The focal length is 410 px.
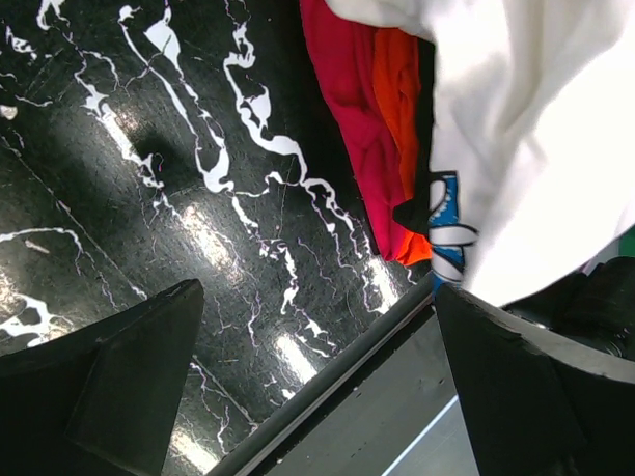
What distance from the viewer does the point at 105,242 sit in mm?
220

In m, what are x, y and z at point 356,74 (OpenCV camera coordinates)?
(0.025, -0.103, 0.254)

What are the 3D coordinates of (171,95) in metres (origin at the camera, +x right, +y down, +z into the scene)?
(-0.078, -0.076, 0.218)

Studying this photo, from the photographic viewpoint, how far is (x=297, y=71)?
0.25 metres

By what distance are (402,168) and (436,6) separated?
4.93 inches

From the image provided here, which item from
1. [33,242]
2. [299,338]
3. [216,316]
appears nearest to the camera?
[33,242]

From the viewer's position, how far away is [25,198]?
0.645 feet

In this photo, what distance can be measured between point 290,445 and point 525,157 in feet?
0.95

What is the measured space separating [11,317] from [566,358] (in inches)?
9.54

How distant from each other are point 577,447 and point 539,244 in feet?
0.46

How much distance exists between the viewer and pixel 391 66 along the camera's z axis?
0.24 meters

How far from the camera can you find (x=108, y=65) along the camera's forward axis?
200 millimetres

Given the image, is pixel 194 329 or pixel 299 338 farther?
pixel 299 338

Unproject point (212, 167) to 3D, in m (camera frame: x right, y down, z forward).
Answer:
(-0.062, -0.041, 0.239)

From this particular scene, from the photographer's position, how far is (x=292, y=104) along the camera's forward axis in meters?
0.25

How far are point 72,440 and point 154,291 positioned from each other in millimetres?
174

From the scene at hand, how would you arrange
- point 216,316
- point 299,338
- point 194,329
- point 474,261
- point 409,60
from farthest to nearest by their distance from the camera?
point 299,338
point 216,316
point 409,60
point 474,261
point 194,329

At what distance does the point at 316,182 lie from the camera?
10.97 inches

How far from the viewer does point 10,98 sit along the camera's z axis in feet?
0.60

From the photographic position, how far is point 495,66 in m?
0.15

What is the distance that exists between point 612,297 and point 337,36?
292 millimetres

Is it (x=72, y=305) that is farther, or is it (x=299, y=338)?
(x=299, y=338)

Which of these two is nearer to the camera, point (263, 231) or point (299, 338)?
point (263, 231)
